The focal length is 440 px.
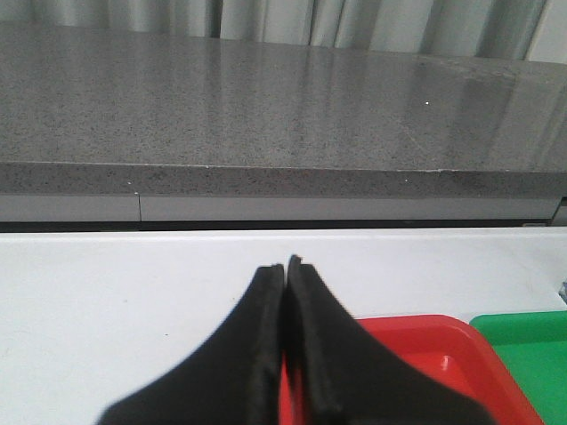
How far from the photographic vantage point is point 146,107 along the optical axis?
0.648m

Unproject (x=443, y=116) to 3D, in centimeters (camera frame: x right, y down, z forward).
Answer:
(27.9, -16.8, 75.7)

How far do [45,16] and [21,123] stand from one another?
23.44 inches

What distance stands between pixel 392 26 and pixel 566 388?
1.029 m

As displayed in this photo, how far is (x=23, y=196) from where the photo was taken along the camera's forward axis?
51.0 cm

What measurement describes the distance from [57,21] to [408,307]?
1.002 meters

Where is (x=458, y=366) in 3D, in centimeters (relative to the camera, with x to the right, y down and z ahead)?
(16.8, 14.7, 42.8)

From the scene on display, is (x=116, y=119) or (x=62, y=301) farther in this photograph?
(x=116, y=119)

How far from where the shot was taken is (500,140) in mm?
684

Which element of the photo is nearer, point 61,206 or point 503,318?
point 503,318

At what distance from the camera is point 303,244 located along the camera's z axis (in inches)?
22.49

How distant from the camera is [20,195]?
50.8 centimetres

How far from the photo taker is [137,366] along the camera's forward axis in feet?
1.305

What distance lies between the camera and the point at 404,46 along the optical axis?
1212 millimetres

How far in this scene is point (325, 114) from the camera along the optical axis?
705 mm

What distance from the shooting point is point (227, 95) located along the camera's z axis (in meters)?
0.733

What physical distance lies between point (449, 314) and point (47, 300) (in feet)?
1.392

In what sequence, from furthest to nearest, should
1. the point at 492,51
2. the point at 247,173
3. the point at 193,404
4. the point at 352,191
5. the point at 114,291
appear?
1. the point at 492,51
2. the point at 352,191
3. the point at 247,173
4. the point at 114,291
5. the point at 193,404

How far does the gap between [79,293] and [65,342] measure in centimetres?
6.2

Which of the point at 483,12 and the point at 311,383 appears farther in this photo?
the point at 483,12

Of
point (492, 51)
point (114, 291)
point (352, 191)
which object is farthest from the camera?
point (492, 51)

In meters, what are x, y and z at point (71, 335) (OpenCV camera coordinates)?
(-0.199, 0.115, 0.419)

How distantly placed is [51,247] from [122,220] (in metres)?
0.084
